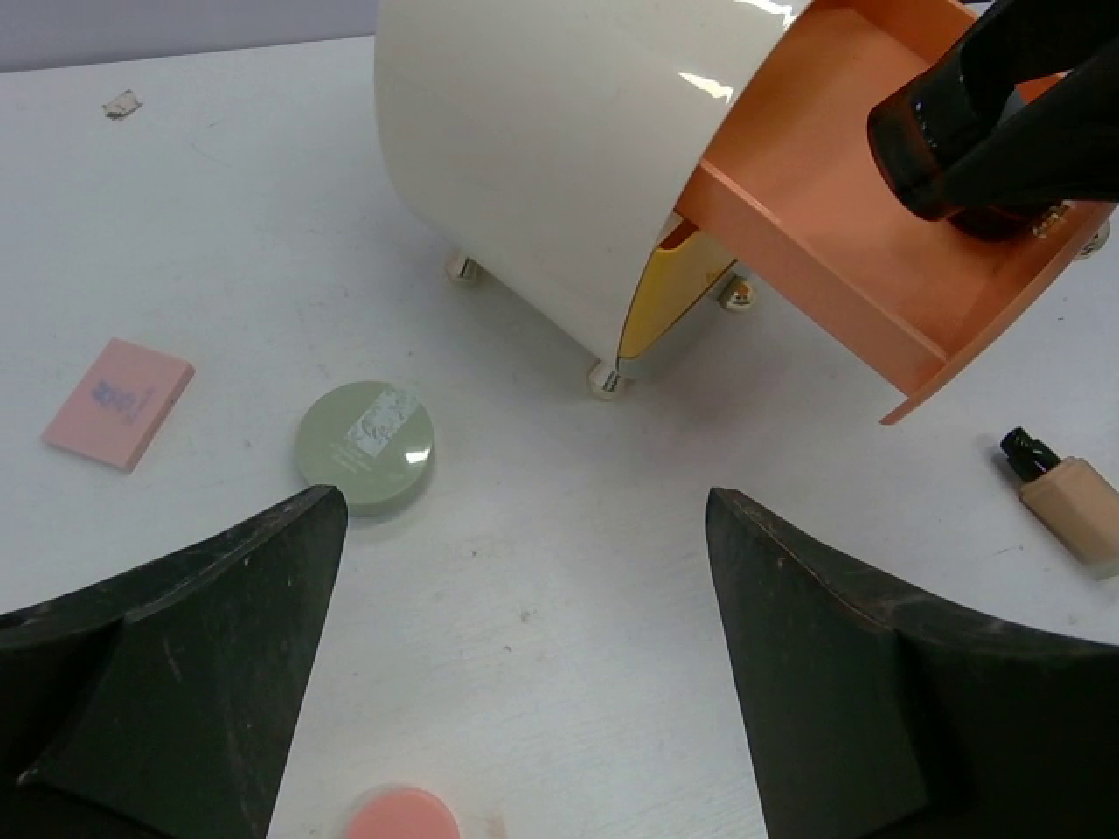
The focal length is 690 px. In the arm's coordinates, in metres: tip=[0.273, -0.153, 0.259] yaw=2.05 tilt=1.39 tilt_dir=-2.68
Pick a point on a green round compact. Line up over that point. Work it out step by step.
Green round compact: pixel (368, 436)
Spot straight below the gripper: (478, 680)
Gap right in the picture ≈ -0.070 m
Gap up in the picture ≈ 0.123 m
Picture right, in the arm's axes = (cos(yaw), sin(yaw)) = (cos(2.05), sin(2.05)) = (-0.461, 0.887)
Picture up, in the arm's axes = (-sin(yaw), cos(yaw)) = (-0.887, -0.461)
Move = gap right × picture right + gap up × picture up = -0.070 × (-0.461, 0.887) + 0.123 × (-0.887, -0.461) = (-0.077, -0.119) m
Target = tip + move = (0.273, -0.153) + (-0.077, -0.119) = (0.196, -0.272) m
Length of the move = √((-0.077)² + (-0.119)²) = 0.142 m
Lined up already (within 0.02 m)? 0.142 ≥ 0.02, so no
